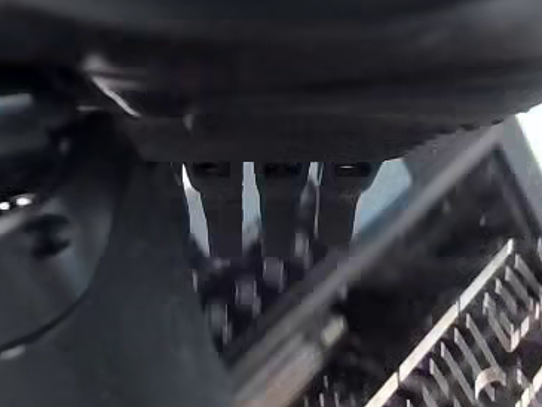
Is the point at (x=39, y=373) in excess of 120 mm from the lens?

no

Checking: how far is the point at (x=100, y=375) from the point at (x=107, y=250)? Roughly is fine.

2 cm

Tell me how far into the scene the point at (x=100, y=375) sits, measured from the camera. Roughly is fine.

7 cm

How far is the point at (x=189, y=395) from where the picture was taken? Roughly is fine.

8 cm

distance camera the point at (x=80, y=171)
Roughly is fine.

7 cm

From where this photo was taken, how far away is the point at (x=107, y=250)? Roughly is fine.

7 cm

